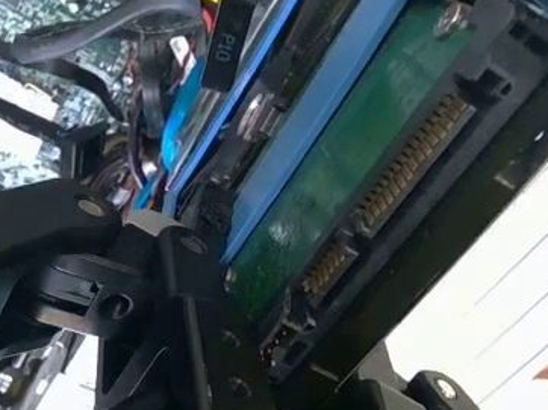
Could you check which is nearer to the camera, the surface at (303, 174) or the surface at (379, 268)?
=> The closer one is the surface at (379, 268).
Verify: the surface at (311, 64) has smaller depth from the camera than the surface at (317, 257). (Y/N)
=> N
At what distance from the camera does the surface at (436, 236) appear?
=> That's 9.4 cm.
